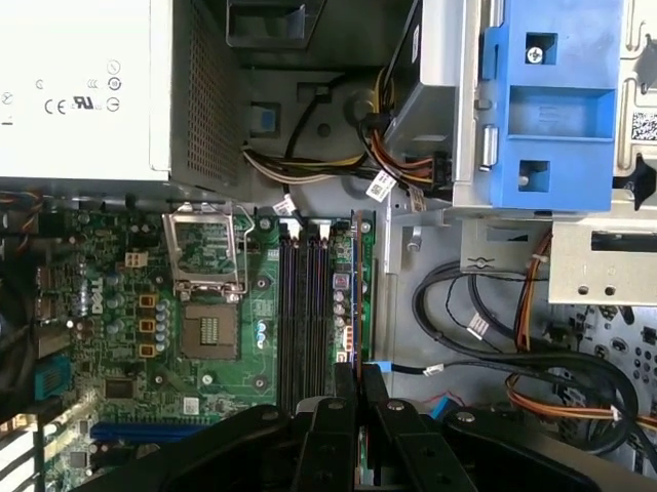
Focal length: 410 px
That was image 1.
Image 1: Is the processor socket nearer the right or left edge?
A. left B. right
A

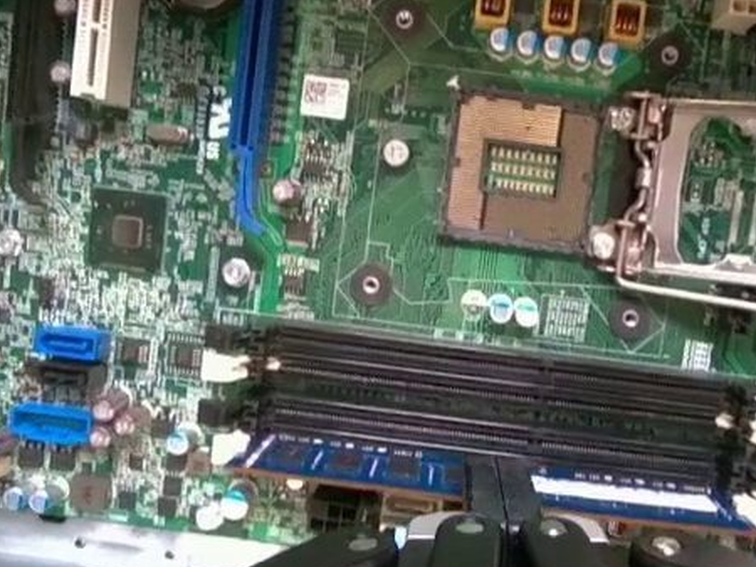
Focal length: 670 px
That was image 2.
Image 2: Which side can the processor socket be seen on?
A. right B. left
A

